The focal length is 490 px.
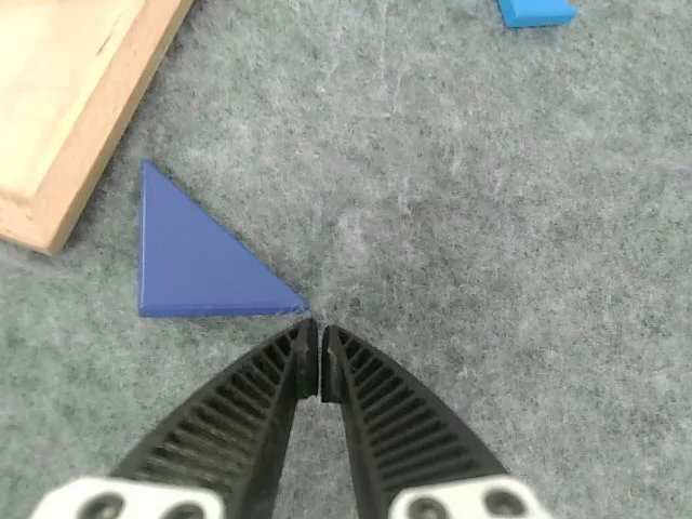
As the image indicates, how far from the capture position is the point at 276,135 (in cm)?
17.5

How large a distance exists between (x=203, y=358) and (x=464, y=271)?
97mm

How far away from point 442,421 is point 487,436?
0.288 ft

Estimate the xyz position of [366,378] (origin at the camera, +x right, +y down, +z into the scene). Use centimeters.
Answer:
(0.6, 2.9, 11.3)

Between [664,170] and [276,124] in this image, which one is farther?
[664,170]

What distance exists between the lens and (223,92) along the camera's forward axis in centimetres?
17.3

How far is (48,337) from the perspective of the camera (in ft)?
0.455

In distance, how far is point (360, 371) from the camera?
0.112 meters

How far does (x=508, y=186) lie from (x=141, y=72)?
5.54 inches

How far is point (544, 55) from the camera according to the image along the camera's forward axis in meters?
0.220

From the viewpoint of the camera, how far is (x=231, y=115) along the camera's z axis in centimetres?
17.2

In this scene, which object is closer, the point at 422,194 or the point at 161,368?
the point at 161,368

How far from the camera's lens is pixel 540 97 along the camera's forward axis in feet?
0.699

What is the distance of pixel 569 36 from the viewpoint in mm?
227

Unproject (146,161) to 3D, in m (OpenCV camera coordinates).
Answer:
(-0.060, -0.029, 0.152)

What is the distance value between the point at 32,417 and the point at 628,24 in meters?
0.293

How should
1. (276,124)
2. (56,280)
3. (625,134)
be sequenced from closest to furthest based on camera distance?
(56,280), (276,124), (625,134)
